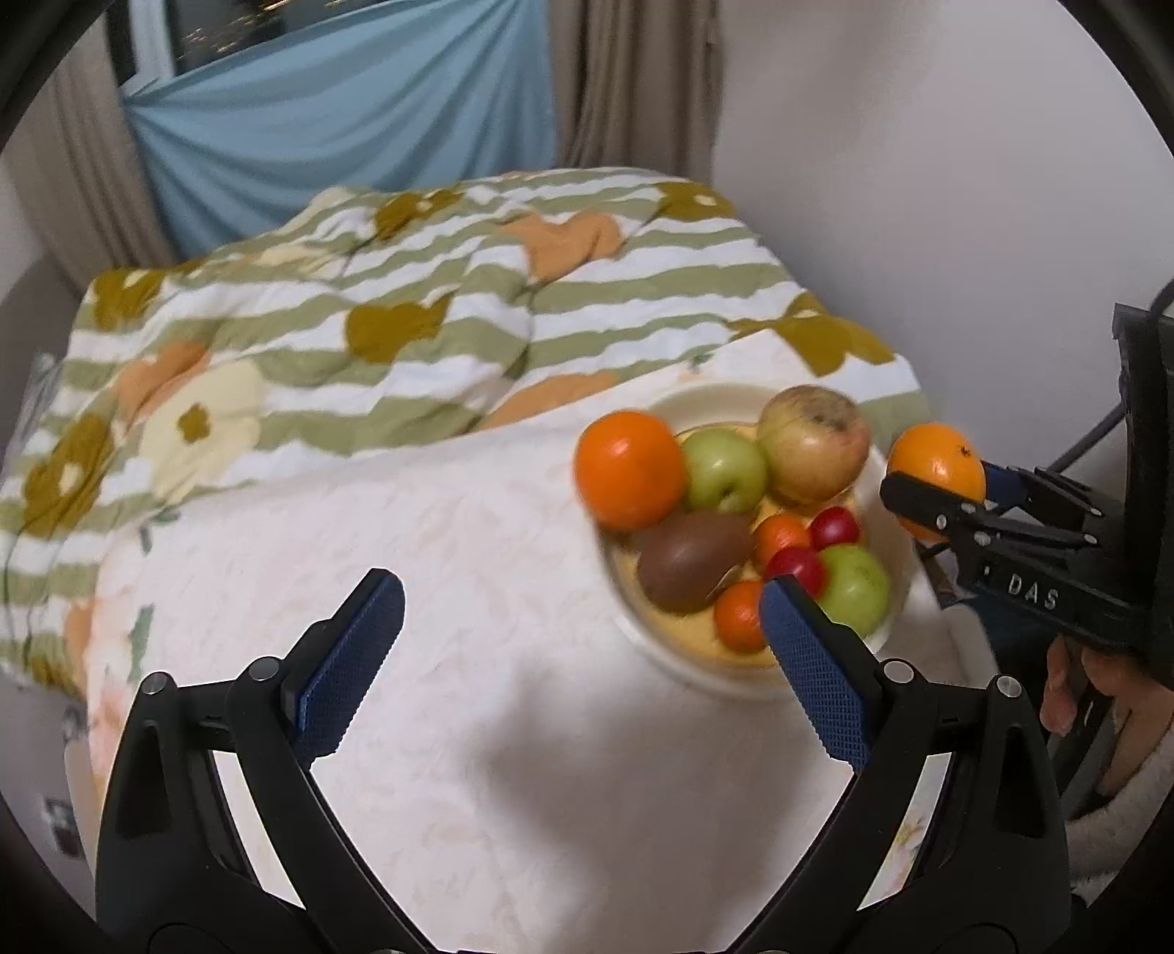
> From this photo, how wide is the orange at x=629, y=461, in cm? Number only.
5.2
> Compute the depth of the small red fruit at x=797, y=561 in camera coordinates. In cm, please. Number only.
18.9
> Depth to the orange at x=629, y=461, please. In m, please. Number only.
0.201
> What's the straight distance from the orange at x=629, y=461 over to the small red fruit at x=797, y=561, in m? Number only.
0.092
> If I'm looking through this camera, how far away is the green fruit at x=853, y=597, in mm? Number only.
183
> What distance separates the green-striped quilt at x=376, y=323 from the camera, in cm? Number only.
60.0
